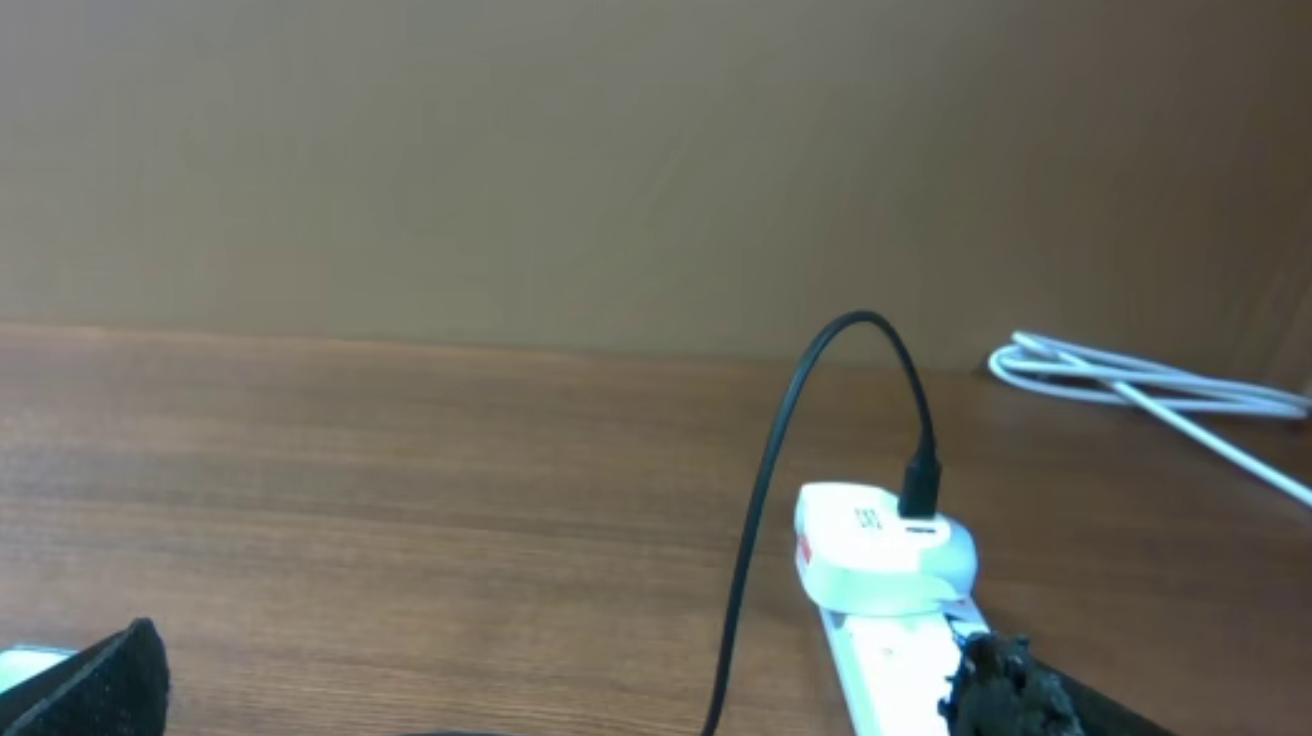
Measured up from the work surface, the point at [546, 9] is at 24.9 cm.
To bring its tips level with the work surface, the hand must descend 18.8 cm.
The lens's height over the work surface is 26.0 cm.
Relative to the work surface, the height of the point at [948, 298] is 5.9 cm.
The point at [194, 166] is 13.3 cm above the work surface.
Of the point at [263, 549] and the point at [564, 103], the point at [263, 549] is lower.
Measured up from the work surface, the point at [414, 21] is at 23.8 cm.
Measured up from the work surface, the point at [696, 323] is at 2.8 cm.
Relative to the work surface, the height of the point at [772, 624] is 0.0 cm.
